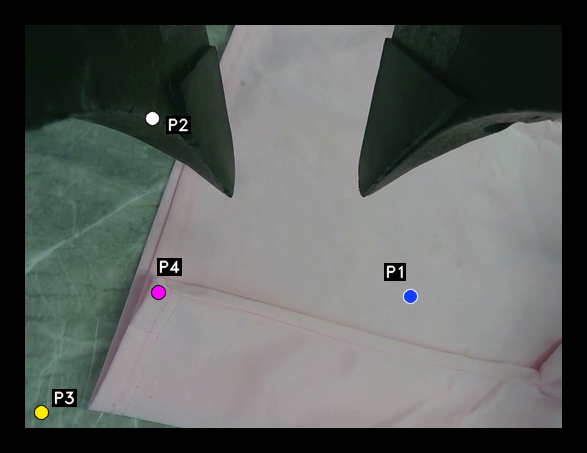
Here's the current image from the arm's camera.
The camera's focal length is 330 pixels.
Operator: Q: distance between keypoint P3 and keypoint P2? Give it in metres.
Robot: Going straight from keypoint P3 to keypoint P2 covers 0.207 meters.
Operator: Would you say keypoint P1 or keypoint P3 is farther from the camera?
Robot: Of the pair keypoint P1 and keypoint P3, the one farther out is keypoint P1.
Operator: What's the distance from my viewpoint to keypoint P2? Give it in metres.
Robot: Measured from the camera, keypoint P2 is 0.065 meters away.
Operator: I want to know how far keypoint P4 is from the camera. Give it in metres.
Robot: The distance between the lens and keypoint P4 is 0.185 meters.
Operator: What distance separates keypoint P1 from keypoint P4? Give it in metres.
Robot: From keypoint P1 to keypoint P4 it is 0.206 meters.
